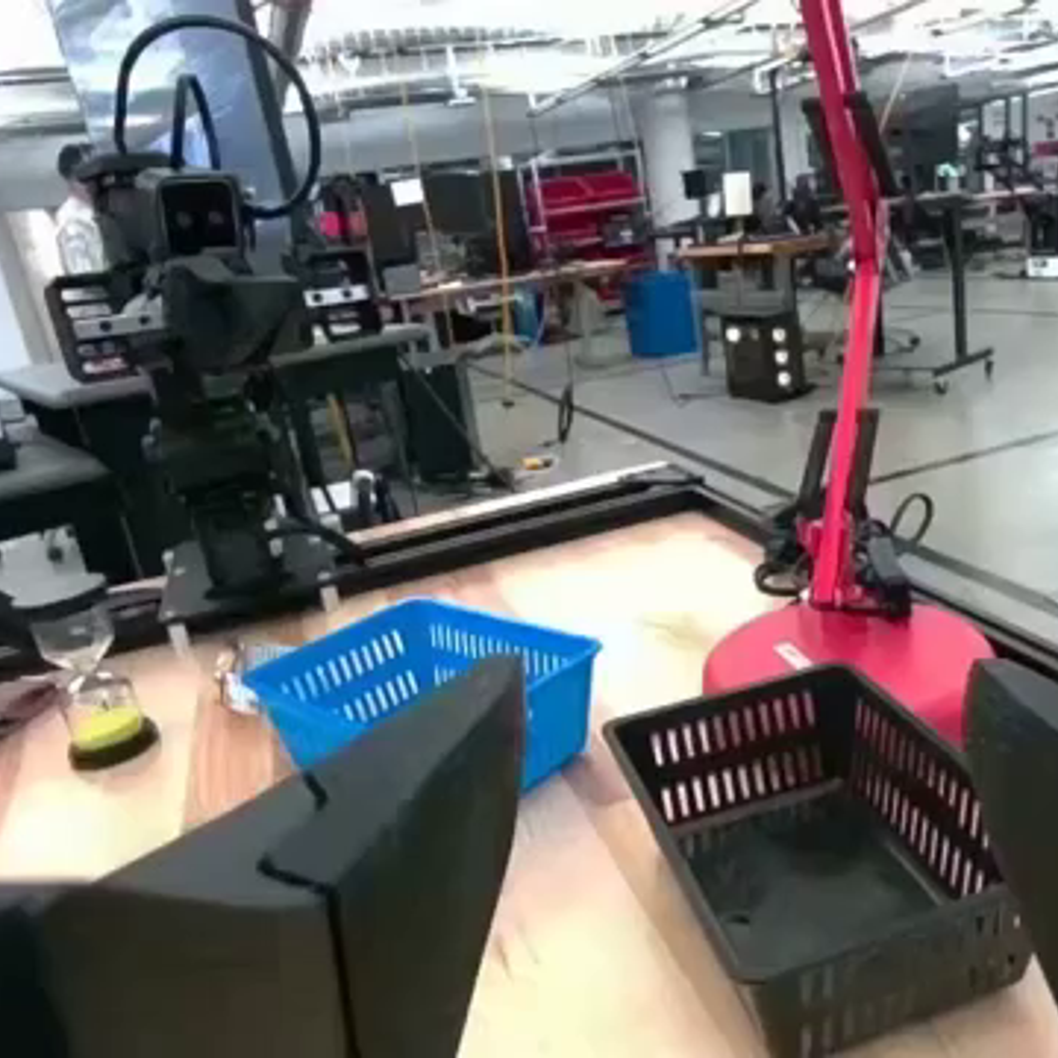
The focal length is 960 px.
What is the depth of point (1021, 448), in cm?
396.7
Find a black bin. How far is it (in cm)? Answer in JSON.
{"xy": [803, 789], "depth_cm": 41.7}
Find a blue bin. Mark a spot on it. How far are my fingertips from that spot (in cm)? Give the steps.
Where the fingertips would meet: pixel (749, 699), depth ≈ 10.9 cm
Blue bin: pixel (659, 295), depth ≈ 552.0 cm
Ahead = object depth - fingertip depth = 552.0 - 10.9 = 541.1 cm
Right of the fingertips ≈ 0.6 cm
Down from the fingertips ≈ -141.3 cm
Total distance = sqrt(ahead^2 + right^2 + down^2) = sqrt(541.1^2 + 0.6^2 + (-141.3)^2) = 559.2 cm
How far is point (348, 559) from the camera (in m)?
0.754
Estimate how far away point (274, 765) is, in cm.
50.4
